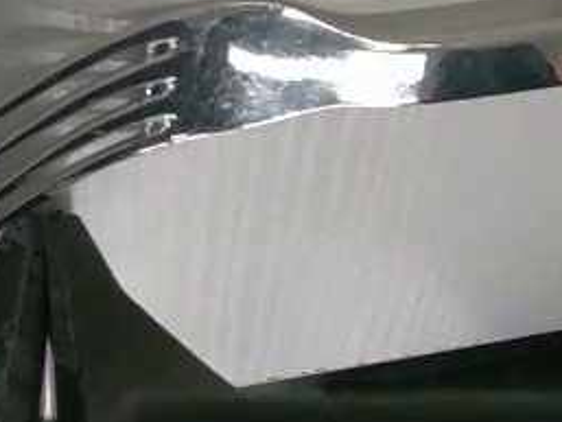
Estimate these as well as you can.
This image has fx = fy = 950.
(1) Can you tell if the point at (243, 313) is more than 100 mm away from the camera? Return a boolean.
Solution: true
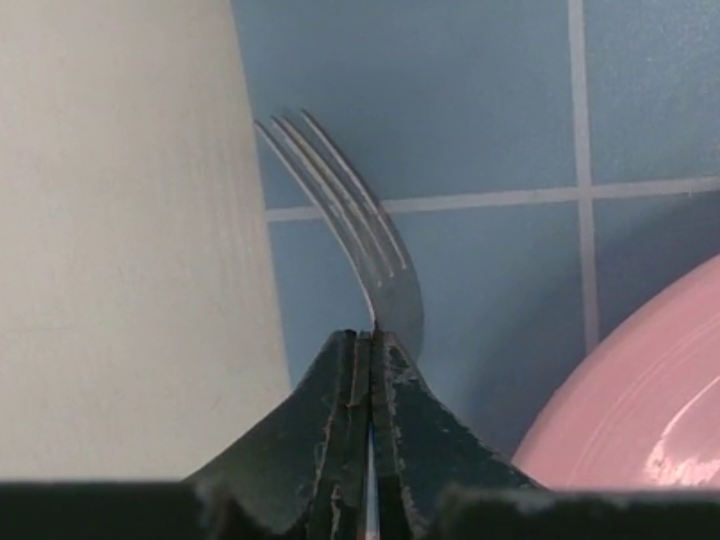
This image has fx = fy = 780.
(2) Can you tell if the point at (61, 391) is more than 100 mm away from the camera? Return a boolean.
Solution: true
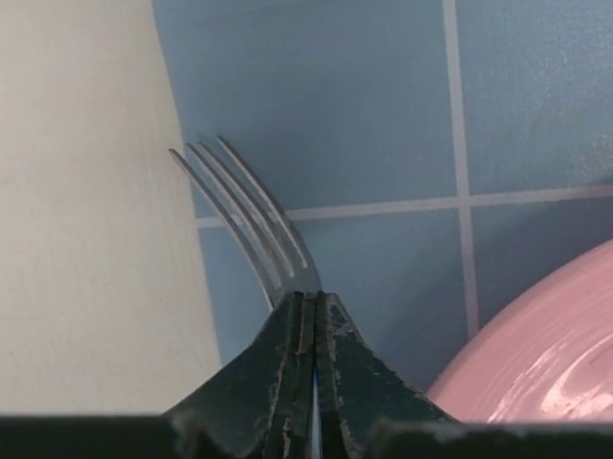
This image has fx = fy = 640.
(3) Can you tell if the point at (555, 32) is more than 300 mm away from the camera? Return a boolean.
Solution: false
